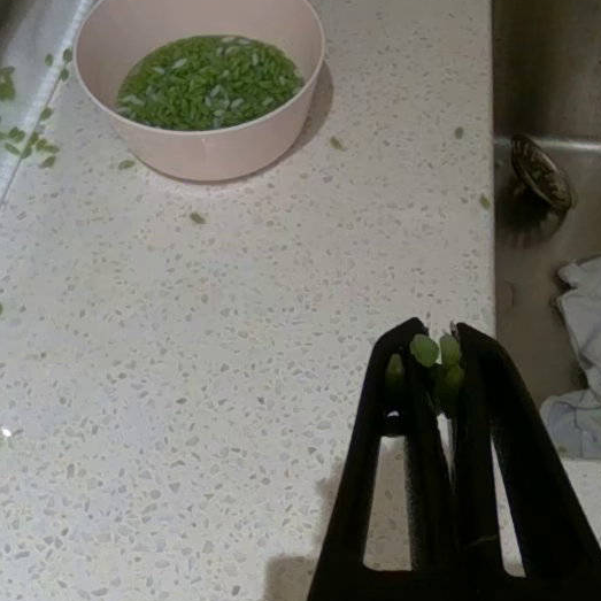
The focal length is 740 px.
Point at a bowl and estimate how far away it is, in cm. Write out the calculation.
Location: (195, 0)
Opposite edges: (80, 28), (309, 104)
Span in pixels = √((309 − 80)² + (104 − 28)²) = 241 px
Physical span ≈ 12.4 cm
Depth = focal length × physical span / span in pixels = 740 × 12.4 / 241 = 38.1 cm
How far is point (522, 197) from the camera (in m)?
0.668
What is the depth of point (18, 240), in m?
0.371
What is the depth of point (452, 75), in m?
0.409
